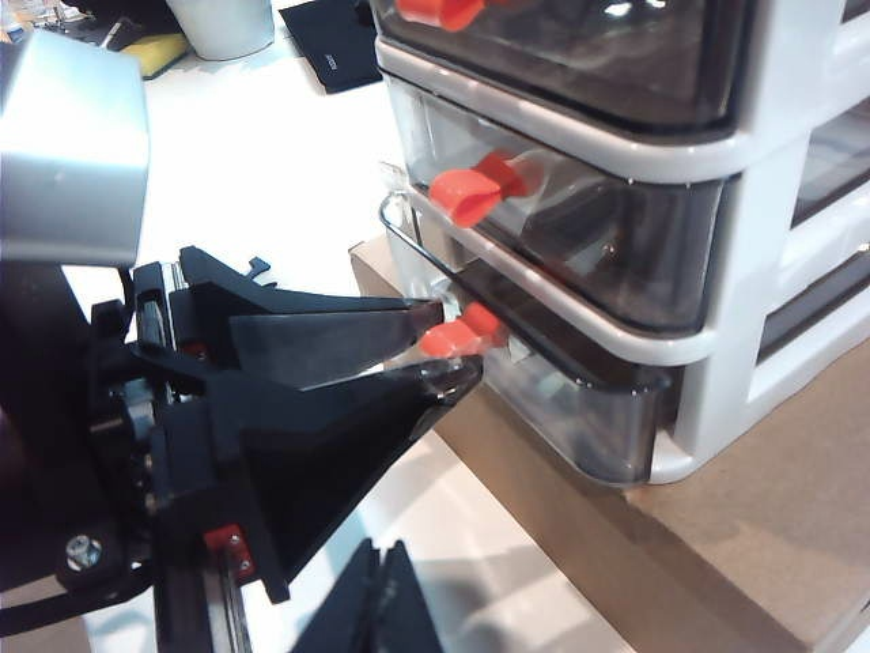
Moving forward 7 inches along where it's aimed, does the hand stay short of the drawer located at column 627, row 244?
a) Yes
b) No
Answer: b
What vertical offset, in the gripper frame, lies between the drawer located at column 627, row 244 and the gripper's approach axis?
a) 1.0 inches up
b) 1.0 inches down
Answer: a
Need to know: does aligning with the drawer located at column 627, row 244 require a leftward move of the jaws?
a) No
b) Yes
Answer: a
